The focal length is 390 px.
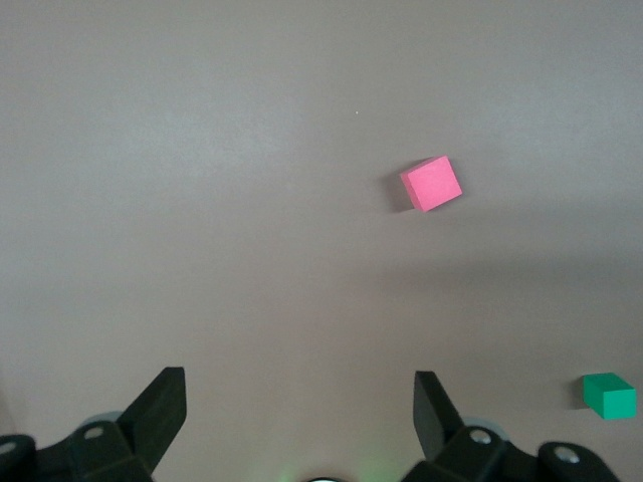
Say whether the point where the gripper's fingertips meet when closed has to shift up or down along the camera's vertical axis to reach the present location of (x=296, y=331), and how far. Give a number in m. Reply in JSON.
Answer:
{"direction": "down", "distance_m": 0.082}

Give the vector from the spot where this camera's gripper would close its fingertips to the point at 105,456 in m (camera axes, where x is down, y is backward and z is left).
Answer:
(-0.010, 0.069, 0.044)

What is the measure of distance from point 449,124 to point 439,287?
10.05 inches

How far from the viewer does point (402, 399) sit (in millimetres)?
667

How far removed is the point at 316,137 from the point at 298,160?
0.044 m

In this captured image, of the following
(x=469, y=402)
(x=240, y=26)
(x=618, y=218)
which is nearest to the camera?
(x=240, y=26)

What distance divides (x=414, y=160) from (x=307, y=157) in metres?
0.163

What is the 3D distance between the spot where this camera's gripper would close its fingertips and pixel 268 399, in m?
0.555

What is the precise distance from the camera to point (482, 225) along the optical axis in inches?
23.99

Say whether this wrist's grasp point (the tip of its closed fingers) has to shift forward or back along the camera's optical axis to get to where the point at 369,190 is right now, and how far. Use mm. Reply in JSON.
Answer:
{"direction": "forward", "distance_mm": 439}

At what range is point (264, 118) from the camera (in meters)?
0.588

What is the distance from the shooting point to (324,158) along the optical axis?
597mm

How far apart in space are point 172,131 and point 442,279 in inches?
19.03

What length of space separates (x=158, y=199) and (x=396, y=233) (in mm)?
380

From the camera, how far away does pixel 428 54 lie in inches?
22.27

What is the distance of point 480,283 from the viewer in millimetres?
626

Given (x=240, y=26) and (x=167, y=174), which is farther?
(x=167, y=174)

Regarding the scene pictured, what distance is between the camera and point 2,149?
605 millimetres

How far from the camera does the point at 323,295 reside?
0.637 m

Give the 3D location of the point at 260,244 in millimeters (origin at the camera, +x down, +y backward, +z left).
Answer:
(-1, -624, 102)

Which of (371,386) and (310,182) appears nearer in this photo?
(310,182)

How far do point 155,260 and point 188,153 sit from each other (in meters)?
0.183

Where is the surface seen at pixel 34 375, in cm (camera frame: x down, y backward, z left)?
(22.8, -67.6, 50.8)

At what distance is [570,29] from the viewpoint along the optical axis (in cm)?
55.5

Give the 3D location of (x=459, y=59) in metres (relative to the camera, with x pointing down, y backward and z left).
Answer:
(-0.272, -0.566, -0.197)

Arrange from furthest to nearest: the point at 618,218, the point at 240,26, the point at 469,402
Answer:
the point at 469,402 > the point at 618,218 > the point at 240,26

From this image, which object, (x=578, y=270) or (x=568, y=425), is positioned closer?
(x=578, y=270)
